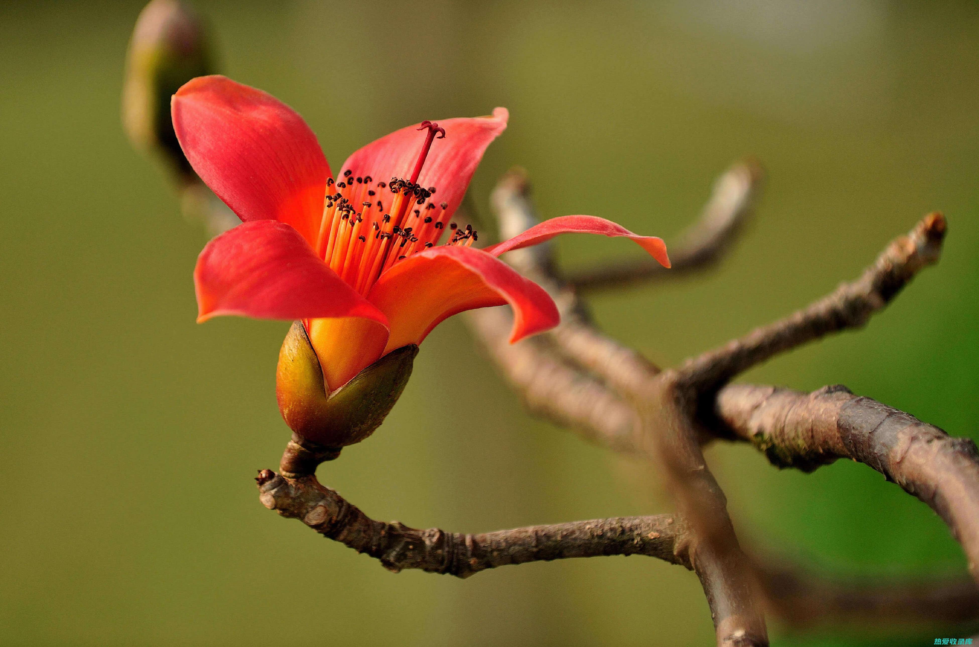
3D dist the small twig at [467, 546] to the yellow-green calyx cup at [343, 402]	5 cm
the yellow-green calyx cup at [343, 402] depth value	22 cm
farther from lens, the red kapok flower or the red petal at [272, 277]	The red kapok flower
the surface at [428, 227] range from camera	25 cm
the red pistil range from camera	25 cm
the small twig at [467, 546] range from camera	22 cm
